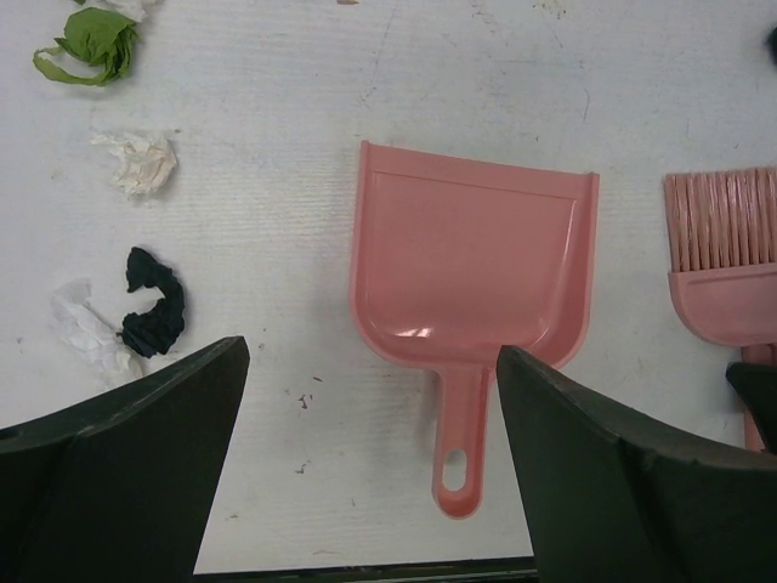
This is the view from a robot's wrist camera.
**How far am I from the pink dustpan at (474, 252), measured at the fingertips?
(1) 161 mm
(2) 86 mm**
1

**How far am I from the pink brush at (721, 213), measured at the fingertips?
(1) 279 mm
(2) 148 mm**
1

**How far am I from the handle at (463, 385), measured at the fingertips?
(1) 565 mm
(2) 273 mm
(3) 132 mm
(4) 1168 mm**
3

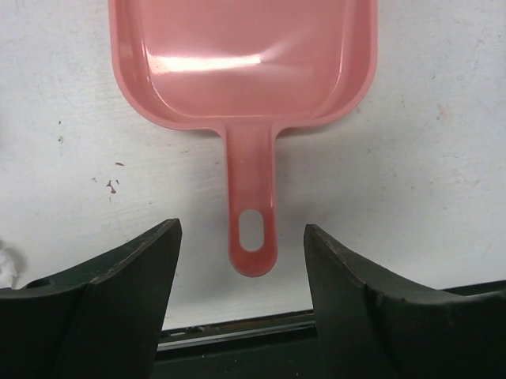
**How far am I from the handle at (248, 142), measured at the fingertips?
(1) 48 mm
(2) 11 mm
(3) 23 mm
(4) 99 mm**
1

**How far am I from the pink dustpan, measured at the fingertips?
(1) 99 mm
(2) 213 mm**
1

